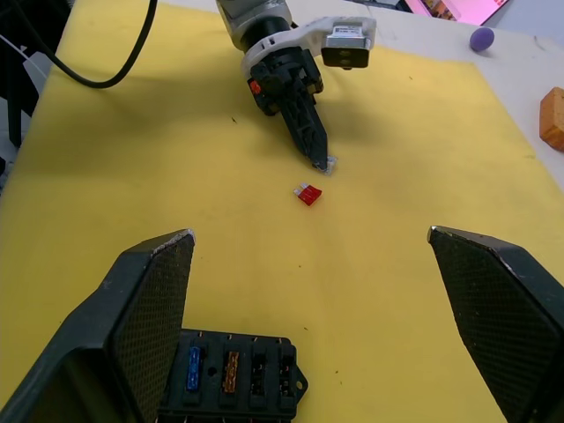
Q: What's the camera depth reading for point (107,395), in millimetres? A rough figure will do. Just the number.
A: 60
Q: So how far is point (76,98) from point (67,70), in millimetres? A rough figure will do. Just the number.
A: 33
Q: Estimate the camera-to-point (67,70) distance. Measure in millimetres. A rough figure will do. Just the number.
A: 288
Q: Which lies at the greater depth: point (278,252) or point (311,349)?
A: point (278,252)
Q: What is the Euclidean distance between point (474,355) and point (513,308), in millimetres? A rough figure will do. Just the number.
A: 22
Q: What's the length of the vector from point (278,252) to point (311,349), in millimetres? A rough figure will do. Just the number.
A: 66
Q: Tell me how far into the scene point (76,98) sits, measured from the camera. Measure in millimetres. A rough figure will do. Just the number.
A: 278
